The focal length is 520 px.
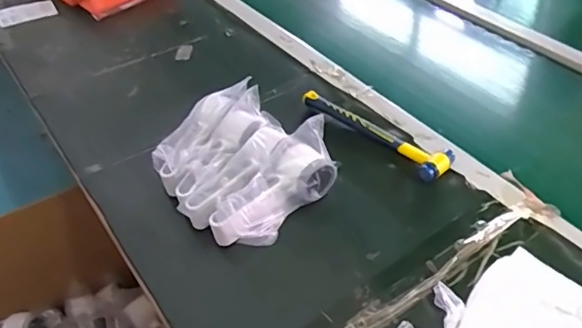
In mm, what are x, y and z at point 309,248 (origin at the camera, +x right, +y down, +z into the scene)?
(22, 100, 615)

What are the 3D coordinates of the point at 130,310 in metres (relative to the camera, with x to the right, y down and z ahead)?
(-0.302, 0.276, 0.989)

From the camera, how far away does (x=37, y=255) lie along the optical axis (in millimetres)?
927

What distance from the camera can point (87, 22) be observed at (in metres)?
1.10

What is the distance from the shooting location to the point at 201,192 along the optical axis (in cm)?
62.6

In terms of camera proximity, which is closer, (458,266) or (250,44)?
(458,266)

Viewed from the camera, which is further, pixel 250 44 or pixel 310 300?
pixel 250 44

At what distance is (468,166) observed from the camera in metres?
0.69

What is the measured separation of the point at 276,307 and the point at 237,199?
130mm

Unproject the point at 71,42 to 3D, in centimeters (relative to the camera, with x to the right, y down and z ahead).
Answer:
(-40.6, -22.5, 100.1)

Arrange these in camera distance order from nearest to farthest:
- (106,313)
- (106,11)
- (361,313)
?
(361,313), (106,313), (106,11)

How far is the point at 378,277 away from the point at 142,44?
0.64 meters

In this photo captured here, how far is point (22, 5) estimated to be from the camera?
111.6cm

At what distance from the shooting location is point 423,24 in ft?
7.64

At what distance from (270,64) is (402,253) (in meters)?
0.45

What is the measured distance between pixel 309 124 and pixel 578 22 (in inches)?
62.95

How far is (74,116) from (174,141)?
0.24 meters

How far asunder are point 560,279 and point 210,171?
40.1 centimetres

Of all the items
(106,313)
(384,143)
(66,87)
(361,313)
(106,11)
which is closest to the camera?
(361,313)

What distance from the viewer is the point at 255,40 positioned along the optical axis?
97.7cm

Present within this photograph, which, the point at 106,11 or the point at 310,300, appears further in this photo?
the point at 106,11

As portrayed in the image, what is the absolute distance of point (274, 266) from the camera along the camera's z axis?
60.9cm

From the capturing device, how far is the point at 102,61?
0.94 meters
